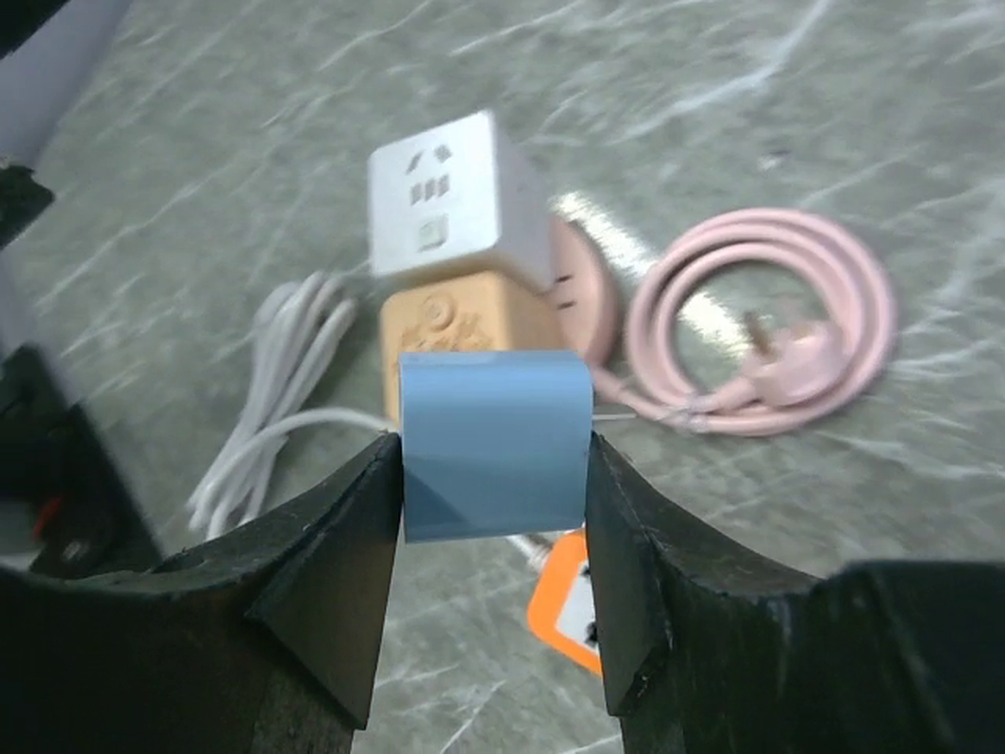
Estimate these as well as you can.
Hey, could you tell me where the plug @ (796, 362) sits relative to the gripper camera? Give me x, y, z in inches, with the axes defined as x right, y forward, z up.
4.2, 9.2, 0.2
